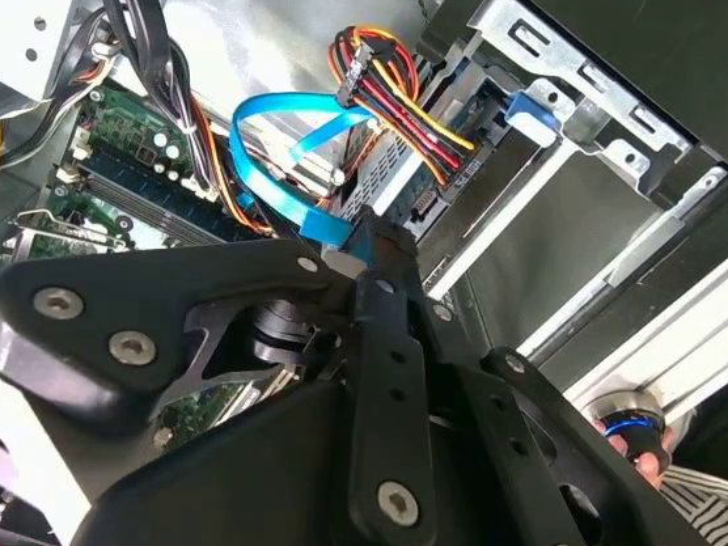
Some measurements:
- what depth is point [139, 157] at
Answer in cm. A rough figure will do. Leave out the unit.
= 31
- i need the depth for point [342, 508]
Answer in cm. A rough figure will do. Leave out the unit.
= 6
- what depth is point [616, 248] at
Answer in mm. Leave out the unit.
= 200
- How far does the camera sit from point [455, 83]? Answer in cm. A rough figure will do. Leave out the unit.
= 20
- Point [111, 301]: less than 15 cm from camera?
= Yes
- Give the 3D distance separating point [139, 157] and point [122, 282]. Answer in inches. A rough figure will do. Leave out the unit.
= 10
